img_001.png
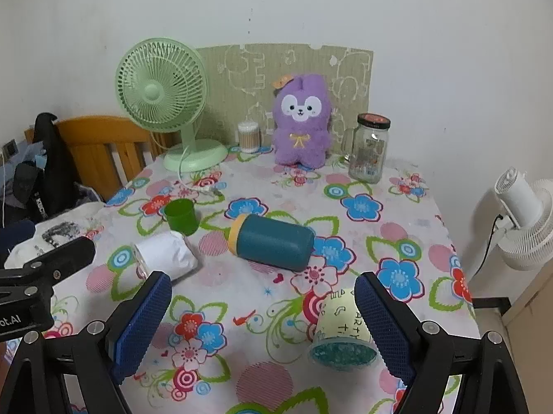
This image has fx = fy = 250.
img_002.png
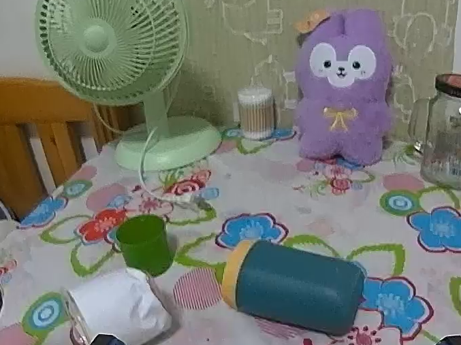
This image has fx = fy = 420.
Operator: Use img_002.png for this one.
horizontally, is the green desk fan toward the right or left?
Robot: left
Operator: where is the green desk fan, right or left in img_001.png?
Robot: left
